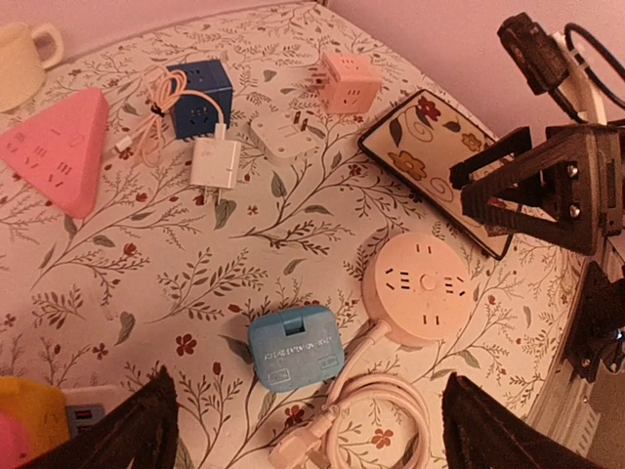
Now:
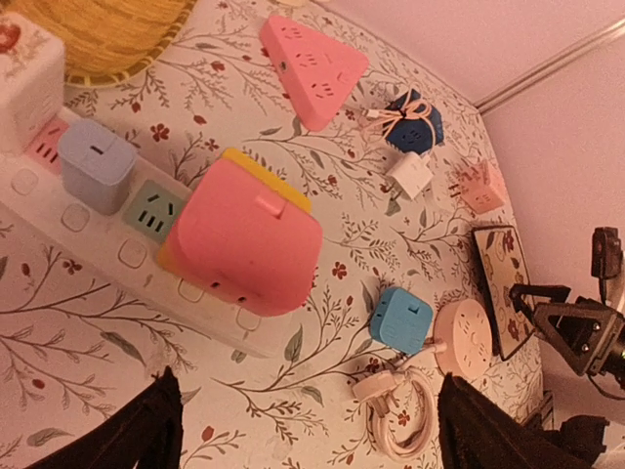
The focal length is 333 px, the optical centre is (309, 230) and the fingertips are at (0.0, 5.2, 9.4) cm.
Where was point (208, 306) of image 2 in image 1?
out of view
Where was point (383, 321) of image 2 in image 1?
[262, 372]
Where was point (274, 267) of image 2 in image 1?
out of view
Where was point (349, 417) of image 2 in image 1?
out of view
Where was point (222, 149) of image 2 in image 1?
[19, 317]
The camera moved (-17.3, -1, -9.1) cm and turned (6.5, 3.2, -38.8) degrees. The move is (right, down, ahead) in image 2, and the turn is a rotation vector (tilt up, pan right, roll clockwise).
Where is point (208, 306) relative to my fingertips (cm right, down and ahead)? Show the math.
In image 1: out of view, so can't triangulate
Estimated depth ≈ 19.4 cm
Right of the camera ≈ -6.2 cm
Down from the camera ≈ 4.7 cm
Offset = (right, down, depth) - fingertips = (-6.2, 4.7, 19.4) - (0.0, 5.2, 9.4) = (-6.2, -0.5, 10.0) cm
Would the fingertips close on that exact spot? no
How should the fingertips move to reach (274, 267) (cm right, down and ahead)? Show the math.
In image 1: out of view, so can't triangulate
Estimated depth ≈ 13.8 cm
Right of the camera = (x - centre x) × depth / focal length = (274 - 309) × 13.8 / 333 = -1.5 cm
Down from the camera = (y - centre y) × depth / focal length = (267 - 230) × 13.8 / 333 = 1.5 cm
Offset = (right, down, depth) - fingertips = (-1.5, 1.5, 13.8) - (0.0, 5.2, 9.4) = (-1.5, -3.7, 4.4) cm
Would the fingertips close on that exact spot? no
